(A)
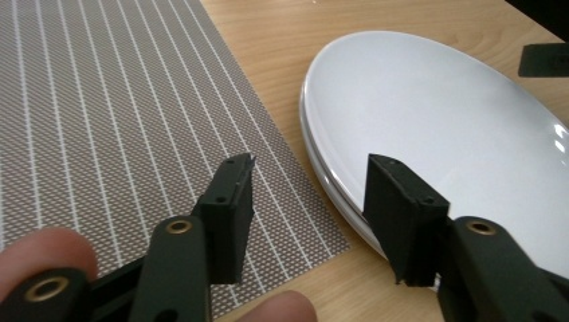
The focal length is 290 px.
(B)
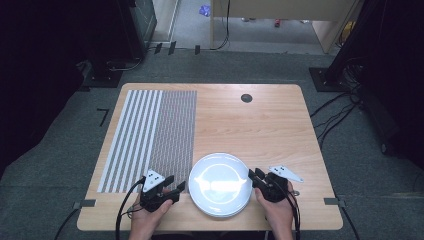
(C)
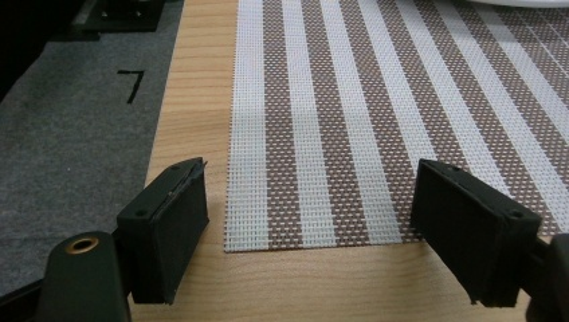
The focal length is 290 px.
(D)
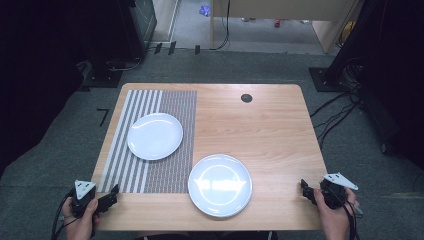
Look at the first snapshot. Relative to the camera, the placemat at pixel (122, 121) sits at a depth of 16.3 centimeters.
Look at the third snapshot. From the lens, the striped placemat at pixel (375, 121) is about 12.5 centimeters away.
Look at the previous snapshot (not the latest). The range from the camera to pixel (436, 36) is 15.5 centimeters.
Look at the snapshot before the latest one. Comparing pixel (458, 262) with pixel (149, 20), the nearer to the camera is pixel (458, 262).
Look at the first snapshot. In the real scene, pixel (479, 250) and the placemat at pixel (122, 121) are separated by 17.2 centimeters, point to point.
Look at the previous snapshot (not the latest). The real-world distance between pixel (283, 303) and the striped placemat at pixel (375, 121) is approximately 8.1 centimeters.
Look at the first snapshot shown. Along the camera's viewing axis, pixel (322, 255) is 14.7 centimeters out.
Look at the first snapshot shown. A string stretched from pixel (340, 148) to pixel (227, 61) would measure 10.8 centimeters.
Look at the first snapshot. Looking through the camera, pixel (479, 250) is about 6.0 centimeters away.
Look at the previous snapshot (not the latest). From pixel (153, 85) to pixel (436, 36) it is 105.5 centimeters.
